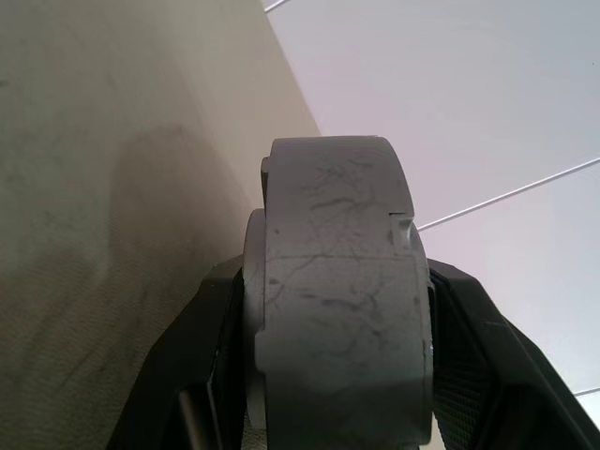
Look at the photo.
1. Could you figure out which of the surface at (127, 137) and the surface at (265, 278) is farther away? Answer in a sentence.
It would be the surface at (127, 137).
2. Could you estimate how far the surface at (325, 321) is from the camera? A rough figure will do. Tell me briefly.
6 cm.
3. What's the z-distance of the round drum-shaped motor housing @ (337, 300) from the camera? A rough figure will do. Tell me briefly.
Depth: 7 cm.
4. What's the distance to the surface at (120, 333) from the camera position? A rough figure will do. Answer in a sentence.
The depth is 8 cm.
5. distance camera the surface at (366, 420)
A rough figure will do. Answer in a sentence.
Its depth is about 6 cm.
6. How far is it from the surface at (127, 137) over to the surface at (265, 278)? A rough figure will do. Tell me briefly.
About 6 cm apart.
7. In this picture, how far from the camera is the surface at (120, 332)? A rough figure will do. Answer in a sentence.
The surface at (120, 332) sits about 8 cm away.
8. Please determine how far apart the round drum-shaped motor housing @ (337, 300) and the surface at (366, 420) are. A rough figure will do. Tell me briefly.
Just about 2 cm.
